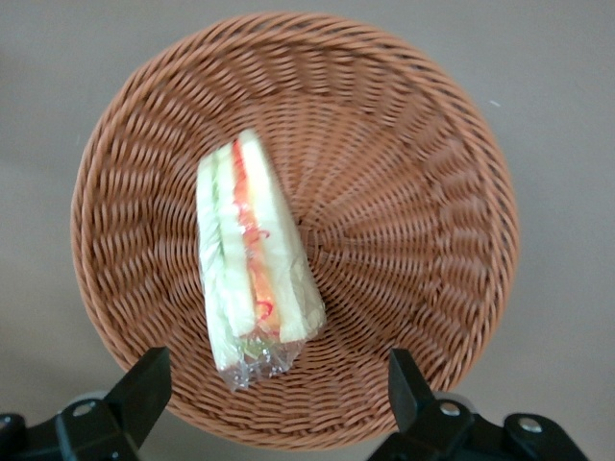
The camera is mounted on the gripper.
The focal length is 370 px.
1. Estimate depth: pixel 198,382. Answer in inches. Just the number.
11.2
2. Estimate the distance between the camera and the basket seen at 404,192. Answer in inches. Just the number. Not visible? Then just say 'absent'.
10.7
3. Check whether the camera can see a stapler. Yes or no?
no
